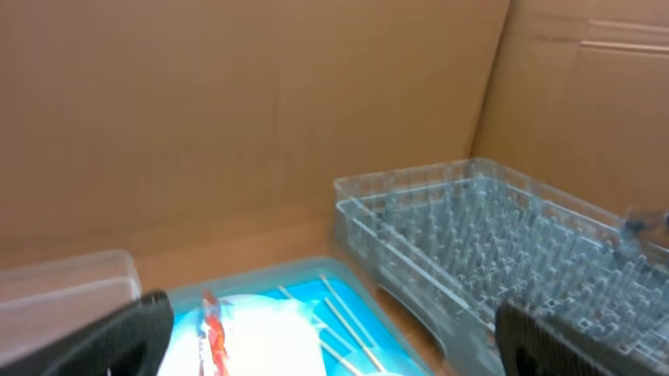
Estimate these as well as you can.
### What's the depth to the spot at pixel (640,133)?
The camera is 74.3 cm from the spot at pixel (640,133).

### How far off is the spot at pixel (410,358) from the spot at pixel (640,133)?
Somewhere around 73.3 cm.

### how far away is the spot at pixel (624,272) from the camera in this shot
I'd say 64.4 cm.

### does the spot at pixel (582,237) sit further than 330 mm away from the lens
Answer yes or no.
Yes

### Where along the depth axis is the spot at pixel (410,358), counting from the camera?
Depth: 45.3 cm.

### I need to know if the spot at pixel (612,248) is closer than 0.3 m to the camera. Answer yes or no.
No

